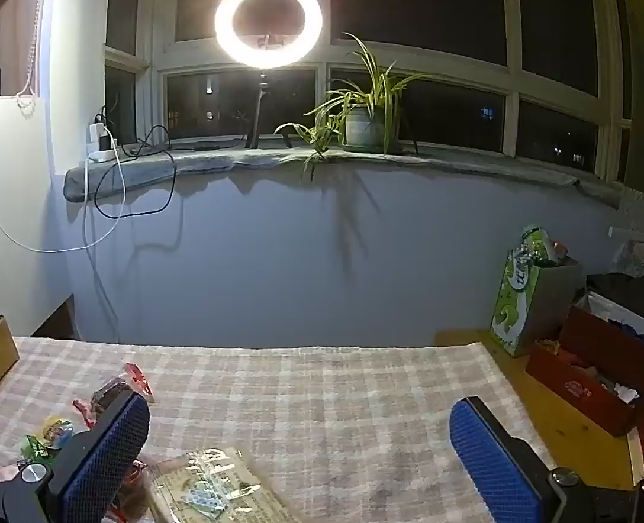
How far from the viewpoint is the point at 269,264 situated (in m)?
0.82

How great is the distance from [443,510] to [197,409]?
0.800ft

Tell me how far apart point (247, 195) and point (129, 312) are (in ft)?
1.42

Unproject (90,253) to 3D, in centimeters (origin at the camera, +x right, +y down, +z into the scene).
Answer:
(-56.9, -3.1, 77.3)

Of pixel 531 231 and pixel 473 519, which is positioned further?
pixel 531 231

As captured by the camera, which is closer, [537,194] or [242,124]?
[537,194]

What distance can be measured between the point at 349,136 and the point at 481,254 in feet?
1.38

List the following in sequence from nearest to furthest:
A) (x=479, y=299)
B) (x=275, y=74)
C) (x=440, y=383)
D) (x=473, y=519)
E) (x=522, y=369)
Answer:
(x=473, y=519)
(x=440, y=383)
(x=522, y=369)
(x=479, y=299)
(x=275, y=74)

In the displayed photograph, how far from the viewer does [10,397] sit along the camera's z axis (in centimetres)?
28.3

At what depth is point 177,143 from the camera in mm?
1426

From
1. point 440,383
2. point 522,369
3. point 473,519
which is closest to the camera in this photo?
point 473,519

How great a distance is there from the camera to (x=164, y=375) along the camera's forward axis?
1.184 feet

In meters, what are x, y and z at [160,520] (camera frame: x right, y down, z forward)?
(-0.106, 0.172, 0.180)

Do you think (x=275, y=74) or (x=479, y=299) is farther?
(x=275, y=74)

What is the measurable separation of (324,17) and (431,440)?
151.2 cm

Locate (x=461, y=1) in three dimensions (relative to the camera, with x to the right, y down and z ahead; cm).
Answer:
(64.8, -119.1, 125.4)

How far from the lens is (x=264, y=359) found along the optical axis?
40.3 centimetres

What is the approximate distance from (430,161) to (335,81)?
817 millimetres

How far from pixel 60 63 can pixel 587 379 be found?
142.3cm

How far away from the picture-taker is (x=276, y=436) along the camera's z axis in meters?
0.29

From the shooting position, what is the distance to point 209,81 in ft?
4.47

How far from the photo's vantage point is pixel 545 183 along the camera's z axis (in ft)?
2.58

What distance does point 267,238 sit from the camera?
0.80 m
